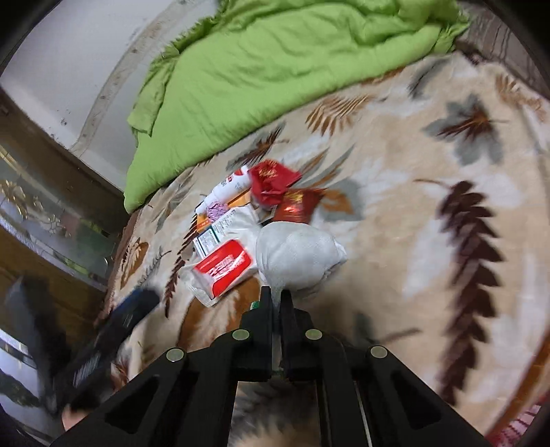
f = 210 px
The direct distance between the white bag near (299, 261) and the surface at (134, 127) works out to seventy-seven centimetres.
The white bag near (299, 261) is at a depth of twelve centimetres.
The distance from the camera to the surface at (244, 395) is fifteen centimetres.
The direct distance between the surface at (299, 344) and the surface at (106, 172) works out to one hundred thirty-six centimetres.
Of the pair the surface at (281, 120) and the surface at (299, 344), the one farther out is the surface at (281, 120).
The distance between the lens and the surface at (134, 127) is fifty-five centimetres.
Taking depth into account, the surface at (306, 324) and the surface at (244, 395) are thirteen centimetres apart.
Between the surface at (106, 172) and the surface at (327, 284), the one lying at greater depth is the surface at (106, 172).
